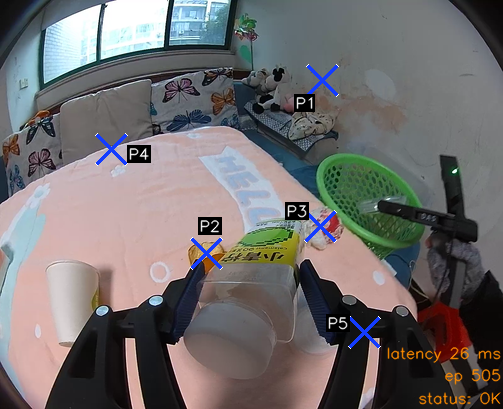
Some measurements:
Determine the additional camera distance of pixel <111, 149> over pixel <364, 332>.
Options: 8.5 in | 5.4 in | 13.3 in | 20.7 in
13.3 in

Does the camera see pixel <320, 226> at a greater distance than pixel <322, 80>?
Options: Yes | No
No

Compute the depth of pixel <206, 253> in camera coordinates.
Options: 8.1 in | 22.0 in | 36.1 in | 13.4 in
8.1 in

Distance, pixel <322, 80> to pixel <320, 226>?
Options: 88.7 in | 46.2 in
46.2 in

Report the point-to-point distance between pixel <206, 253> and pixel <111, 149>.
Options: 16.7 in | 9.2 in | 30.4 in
16.7 in

